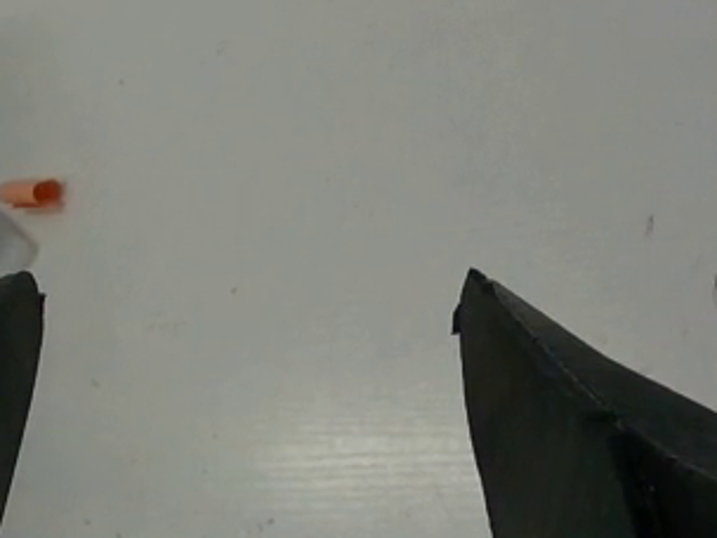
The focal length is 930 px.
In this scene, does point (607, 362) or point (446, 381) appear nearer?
point (607, 362)

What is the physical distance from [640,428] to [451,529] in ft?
1.085

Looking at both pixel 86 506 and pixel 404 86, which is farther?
pixel 86 506

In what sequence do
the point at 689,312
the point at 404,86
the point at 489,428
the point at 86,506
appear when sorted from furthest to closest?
the point at 86,506
the point at 404,86
the point at 689,312
the point at 489,428

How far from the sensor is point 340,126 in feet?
1.598

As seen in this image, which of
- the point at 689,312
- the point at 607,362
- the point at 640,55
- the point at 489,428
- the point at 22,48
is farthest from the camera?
the point at 22,48

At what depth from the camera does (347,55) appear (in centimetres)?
49.6

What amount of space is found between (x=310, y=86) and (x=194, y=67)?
0.092 meters

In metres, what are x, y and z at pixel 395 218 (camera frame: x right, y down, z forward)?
(0.017, -0.025, 0.457)

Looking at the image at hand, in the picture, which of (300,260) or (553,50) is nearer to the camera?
(553,50)

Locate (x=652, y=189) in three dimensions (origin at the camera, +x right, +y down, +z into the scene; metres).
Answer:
(0.122, -0.034, 0.396)

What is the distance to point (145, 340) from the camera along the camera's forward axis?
521 mm

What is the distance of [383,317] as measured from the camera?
17.61 inches

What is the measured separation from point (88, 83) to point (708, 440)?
1.891 ft

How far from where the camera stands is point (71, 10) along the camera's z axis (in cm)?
63.5

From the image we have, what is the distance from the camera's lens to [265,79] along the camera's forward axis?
1.716ft

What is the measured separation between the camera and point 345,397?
1.466 ft

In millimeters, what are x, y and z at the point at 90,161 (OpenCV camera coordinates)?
(-173, -69, 583)

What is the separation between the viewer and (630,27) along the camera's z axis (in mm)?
418

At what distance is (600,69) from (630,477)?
0.367m

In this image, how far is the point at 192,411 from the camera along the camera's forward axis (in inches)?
19.36

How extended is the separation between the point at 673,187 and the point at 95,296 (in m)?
0.332

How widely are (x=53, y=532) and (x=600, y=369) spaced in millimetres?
480
